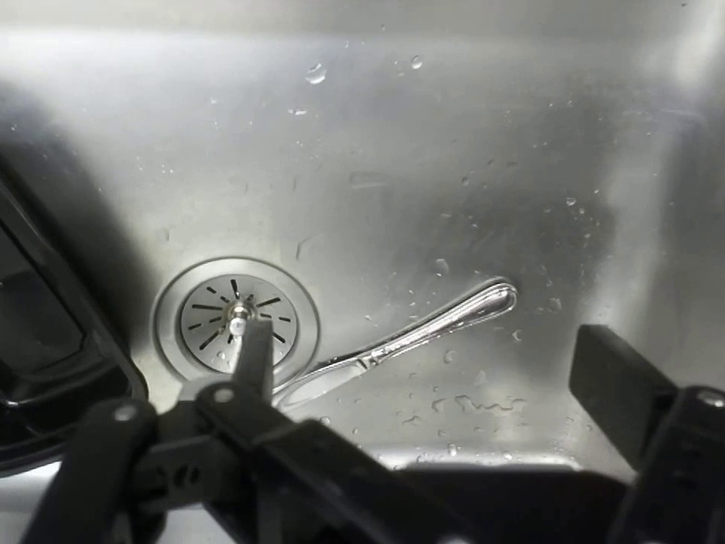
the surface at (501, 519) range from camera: 8.6 centimetres
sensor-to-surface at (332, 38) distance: 30.1 centimetres
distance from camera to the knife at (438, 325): 39.1 centimetres
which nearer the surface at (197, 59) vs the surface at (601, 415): the surface at (601, 415)
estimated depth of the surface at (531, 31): 31.0 centimetres
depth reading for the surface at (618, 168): 34.5 centimetres
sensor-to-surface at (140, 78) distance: 30.1 centimetres
